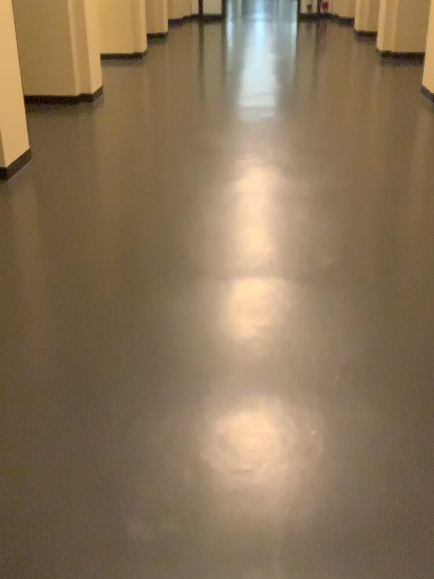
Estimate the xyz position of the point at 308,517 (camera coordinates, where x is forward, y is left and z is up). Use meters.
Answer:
(1.95, -0.25, -0.61)

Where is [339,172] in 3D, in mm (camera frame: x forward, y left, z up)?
(4794, -834, 800)

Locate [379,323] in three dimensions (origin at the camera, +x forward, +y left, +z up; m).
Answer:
(2.92, -0.67, -0.14)

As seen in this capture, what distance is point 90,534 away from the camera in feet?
6.24

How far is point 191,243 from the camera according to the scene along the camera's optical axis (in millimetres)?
3723

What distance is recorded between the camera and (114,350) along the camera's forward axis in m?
2.75

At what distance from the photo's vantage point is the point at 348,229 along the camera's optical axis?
3.87 metres

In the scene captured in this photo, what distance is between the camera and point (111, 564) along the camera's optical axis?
1.82 m

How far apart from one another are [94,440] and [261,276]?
135 centimetres

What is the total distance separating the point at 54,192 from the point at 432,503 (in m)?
3.22

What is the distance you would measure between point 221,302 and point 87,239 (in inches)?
41.0

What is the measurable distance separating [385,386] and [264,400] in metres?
0.43

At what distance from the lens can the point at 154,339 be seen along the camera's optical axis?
9.24ft

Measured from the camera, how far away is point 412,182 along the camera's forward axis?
4583mm

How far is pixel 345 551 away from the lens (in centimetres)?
185

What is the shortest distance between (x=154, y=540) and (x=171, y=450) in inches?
14.4

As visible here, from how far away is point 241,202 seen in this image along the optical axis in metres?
4.28
